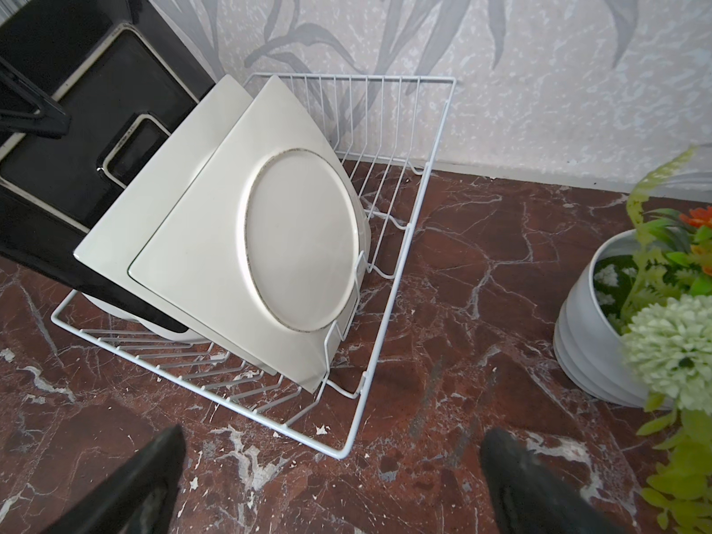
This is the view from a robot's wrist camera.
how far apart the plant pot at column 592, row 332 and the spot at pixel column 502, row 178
Roughly 287 mm
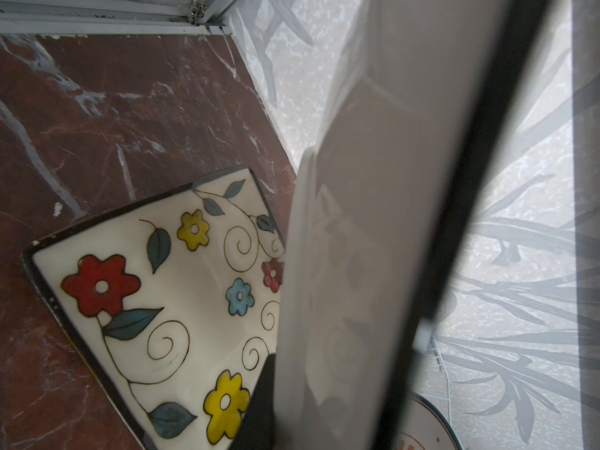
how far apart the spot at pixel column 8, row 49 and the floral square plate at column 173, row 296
Roughly 184 mm
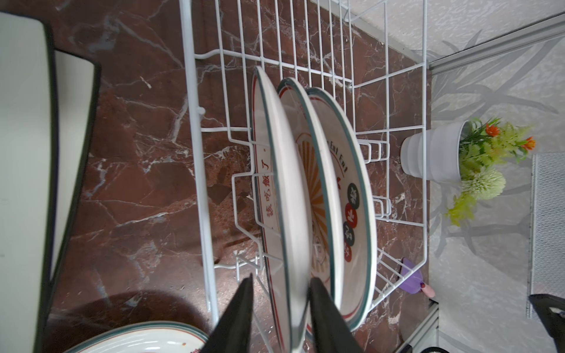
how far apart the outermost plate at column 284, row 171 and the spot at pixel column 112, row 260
Roughly 207 mm
